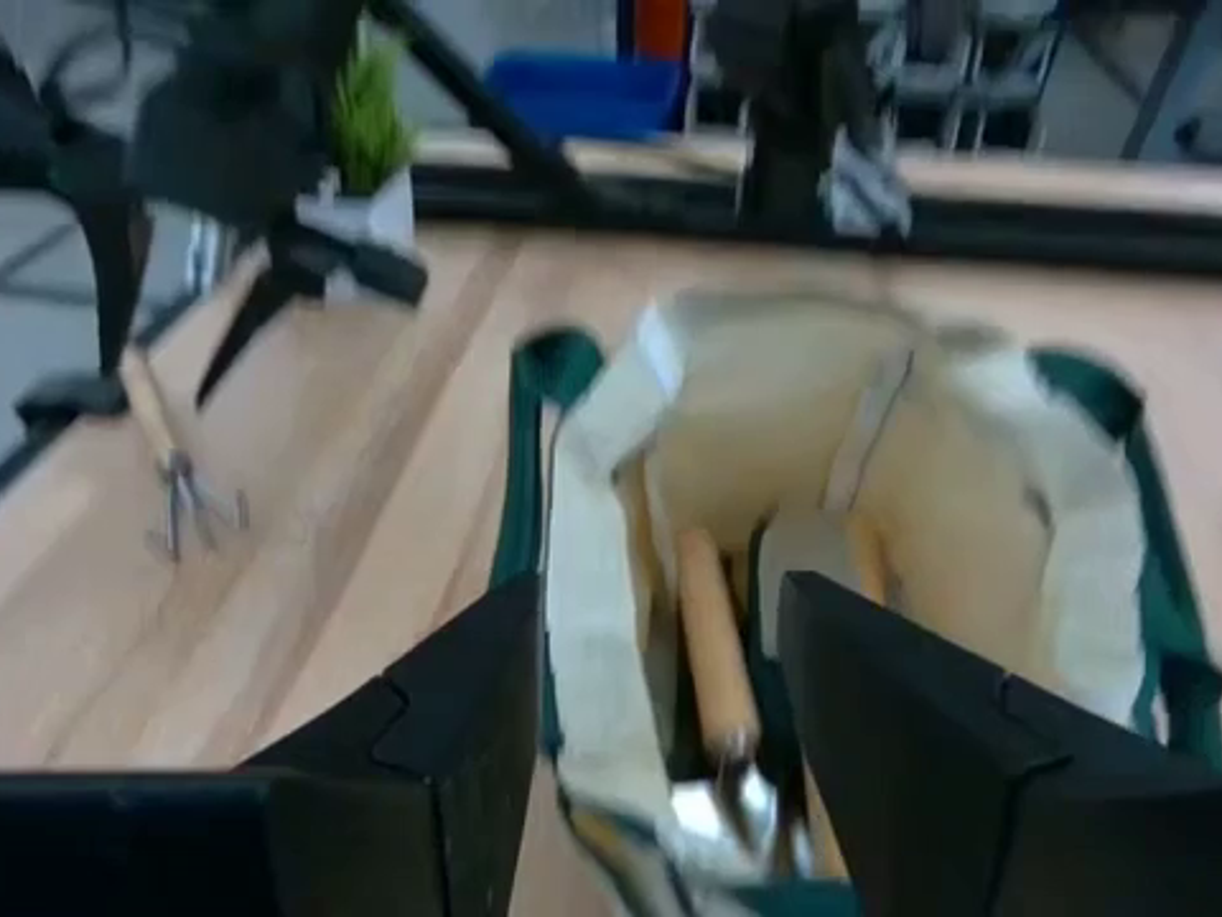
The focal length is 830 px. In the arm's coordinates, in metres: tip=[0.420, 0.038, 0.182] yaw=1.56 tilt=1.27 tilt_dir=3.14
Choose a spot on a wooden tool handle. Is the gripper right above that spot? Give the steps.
Wooden tool handle: at (731, 727)
Spot straight below the gripper: (645, 812)
Offset right in the picture ≈ 0.032 m
Offset up in the picture ≈ 0.072 m
Picture right, in the arm's axes = (cos(yaw), sin(yaw)) = (cos(1.56), sin(1.56)) = (0.011, 1.000)
Picture up, in the arm's axes = (-sin(yaw), cos(yaw)) = (-1.000, 0.011)
Move = offset right * picture right + offset up * picture up = 0.032 * (0.011, 1.000) + 0.072 * (-1.000, 0.011) = (-0.072, 0.033) m
New position = tip + move = (0.420, 0.038) + (-0.072, 0.033) = (0.348, 0.071) m
Length of the move = sqrt((-0.072)^2 + 0.033^2) = 0.079 m
Lined up (within 0.02 m)? 0.079 >= 0.02, so no
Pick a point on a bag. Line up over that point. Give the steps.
Bag: at (770, 403)
Spot straight below the gripper: (645, 812)
Offset right in the picture ≈ 0.050 m
Offset up in the picture ≈ 0.154 m
Picture right, in the arm's axes = (cos(yaw), sin(yaw)) = (cos(1.56), sin(1.56)) = (0.011, 1.000)
Picture up, in the arm's axes = (-sin(yaw), cos(yaw)) = (-1.000, 0.011)
Move = offset right * picture right + offset up * picture up = 0.050 * (0.011, 1.000) + 0.154 * (-1.000, 0.011) = (-0.153, 0.052) m
New position = tip + move = (0.420, 0.038) + (-0.153, 0.052) = (0.267, 0.090) m
Length of the move = sqrt((-0.153)^2 + 0.052^2) = 0.162 m
Already lined up (within 0.02 m)? 0.162 >= 0.02, so no
